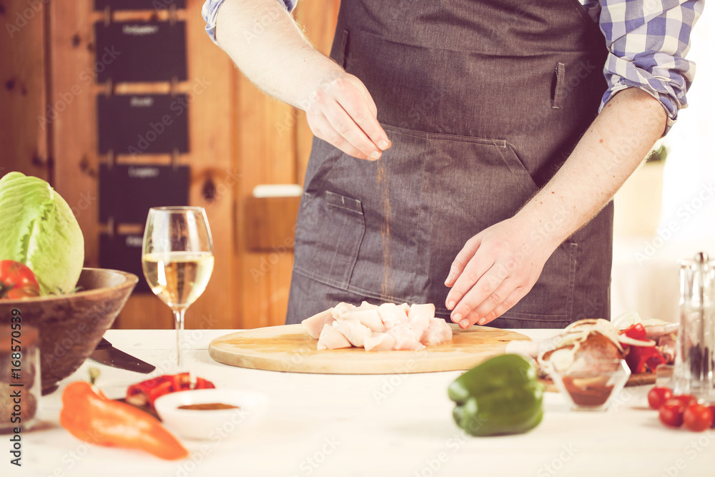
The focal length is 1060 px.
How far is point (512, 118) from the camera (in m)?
1.69
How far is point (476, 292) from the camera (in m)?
1.48
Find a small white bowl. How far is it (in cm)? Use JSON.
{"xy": [211, 418], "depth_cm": 100.4}
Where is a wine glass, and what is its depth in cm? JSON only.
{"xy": [177, 261], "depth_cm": 120.3}
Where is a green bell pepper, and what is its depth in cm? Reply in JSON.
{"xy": [498, 397], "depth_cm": 104.0}
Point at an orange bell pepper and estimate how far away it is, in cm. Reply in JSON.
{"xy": [115, 423], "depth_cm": 100.1}
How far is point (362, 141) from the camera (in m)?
1.40
